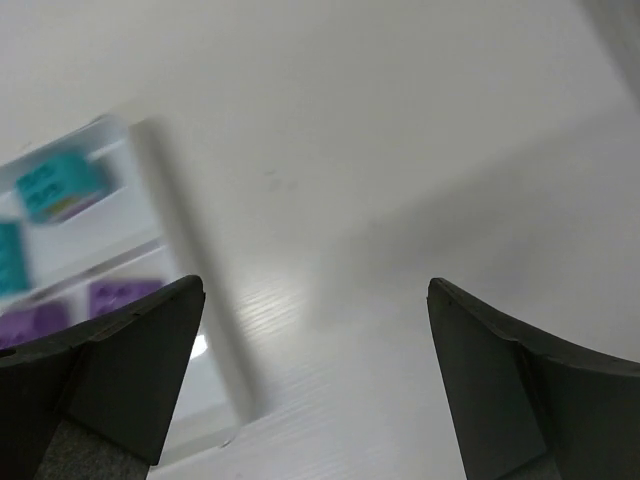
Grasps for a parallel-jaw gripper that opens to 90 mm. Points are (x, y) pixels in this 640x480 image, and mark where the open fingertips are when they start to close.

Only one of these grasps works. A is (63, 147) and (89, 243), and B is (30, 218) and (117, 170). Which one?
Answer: B

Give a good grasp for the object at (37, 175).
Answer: [[36, 227], [105, 156]]

